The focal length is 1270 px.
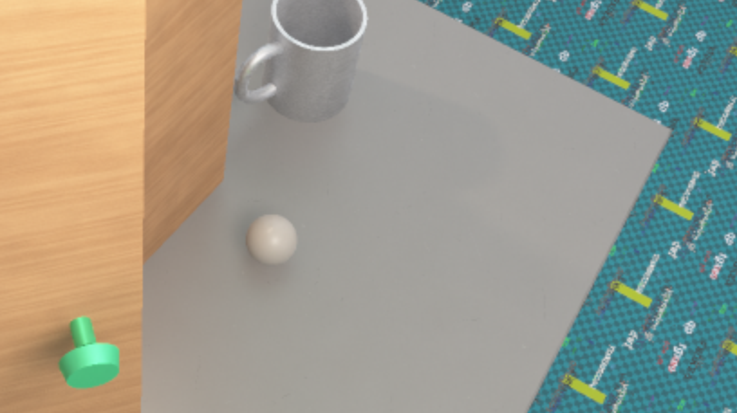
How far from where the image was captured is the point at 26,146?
1.488 ft

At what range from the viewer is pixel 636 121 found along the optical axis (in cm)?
103.0

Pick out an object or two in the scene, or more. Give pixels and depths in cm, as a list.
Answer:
- ball [271, 240]: 87.7 cm
- mug [300, 67]: 92.4 cm

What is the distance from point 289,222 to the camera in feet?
2.927

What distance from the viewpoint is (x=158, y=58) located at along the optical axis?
71.1 cm

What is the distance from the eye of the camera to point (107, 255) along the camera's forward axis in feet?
1.757

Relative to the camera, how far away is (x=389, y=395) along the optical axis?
0.864 m

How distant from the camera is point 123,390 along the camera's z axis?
65.5 centimetres
